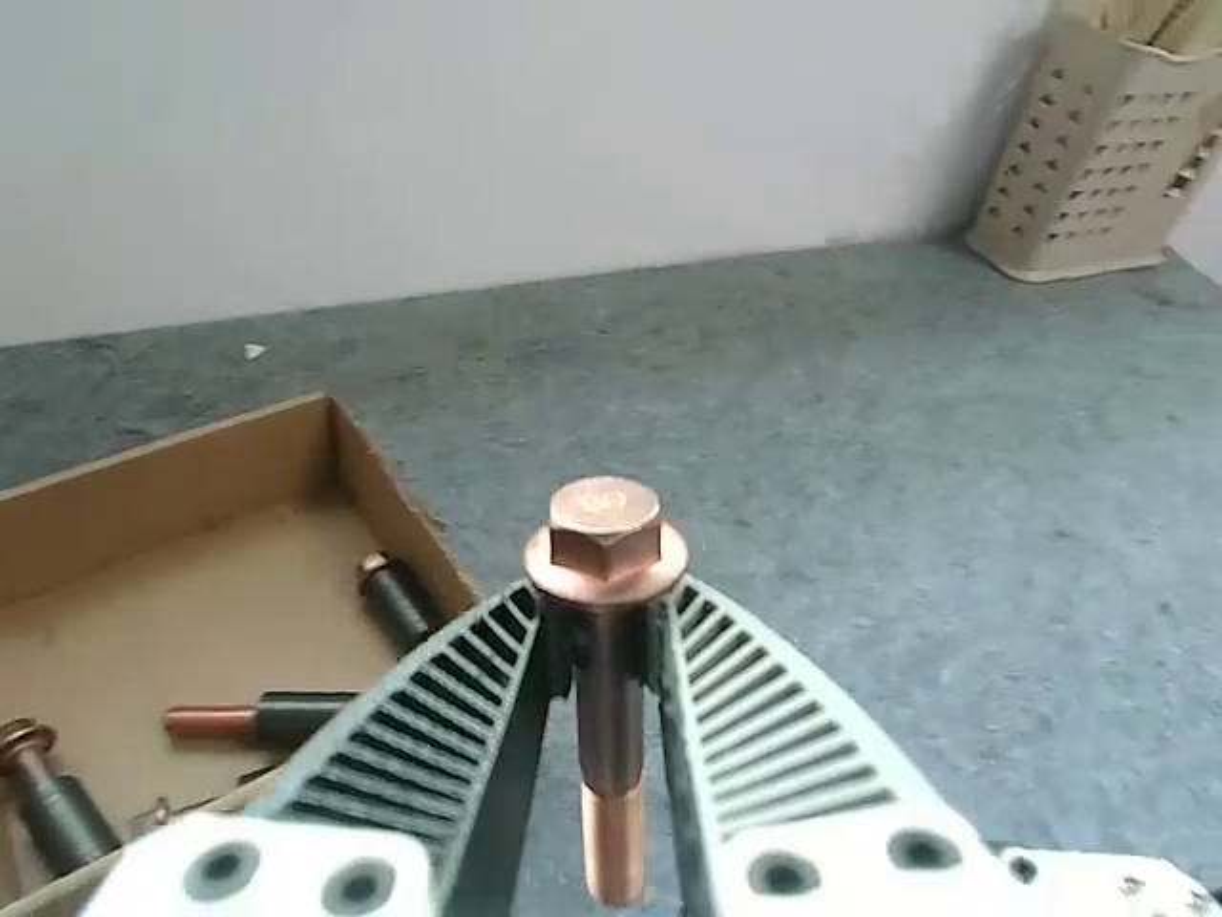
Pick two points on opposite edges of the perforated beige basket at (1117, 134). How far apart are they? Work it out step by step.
Physical size: about 16.1 cm
Opposite edges: (1060, 277), (1155, 47)
Apparent size = sqrt((1155 - 1060)^2 + (277 - 47)^2) = 249 px
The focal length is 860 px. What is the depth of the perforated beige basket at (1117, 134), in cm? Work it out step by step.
Depth = focal length * physical size / apparent size = 860 * 16.1 / 249 = 55.6 cm
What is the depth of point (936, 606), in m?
0.39
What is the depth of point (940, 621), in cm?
38.1
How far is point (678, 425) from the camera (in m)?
0.45
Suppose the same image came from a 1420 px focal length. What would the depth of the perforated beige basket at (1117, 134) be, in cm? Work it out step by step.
Depth = focal length * physical size / apparent size = 1420 * 16.1 / 249 = 91.8 cm
